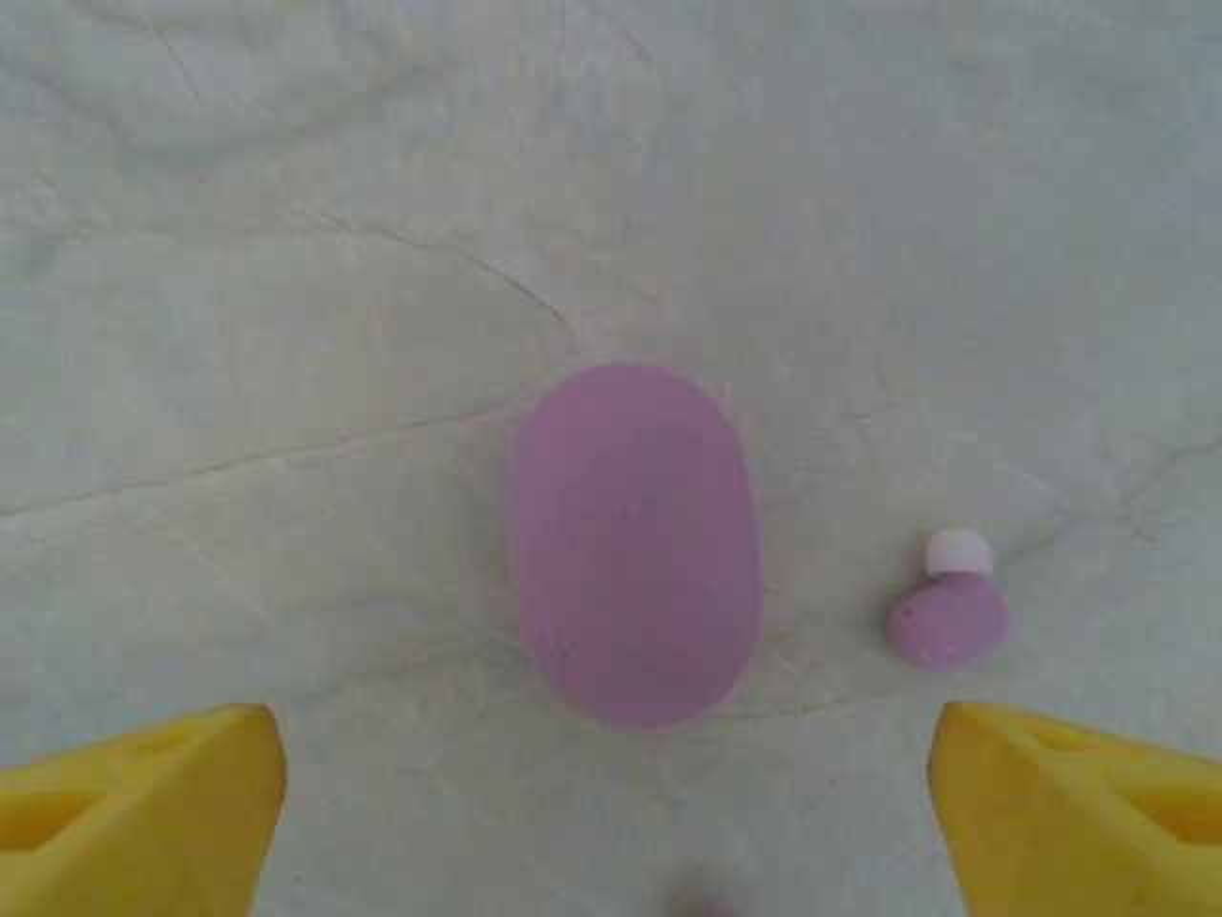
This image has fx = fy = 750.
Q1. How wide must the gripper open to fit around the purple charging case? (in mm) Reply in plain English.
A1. The real width of the purple charging case is roughly 41mm.

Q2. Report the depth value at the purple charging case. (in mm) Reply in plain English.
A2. From where the picture was taken, the purple charging case is about 121mm away.

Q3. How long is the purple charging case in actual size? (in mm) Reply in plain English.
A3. The span of the purple charging case along its longest direction is 58mm.

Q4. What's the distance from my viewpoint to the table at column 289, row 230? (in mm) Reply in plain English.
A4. The table appears at a camera distance of 143mm.

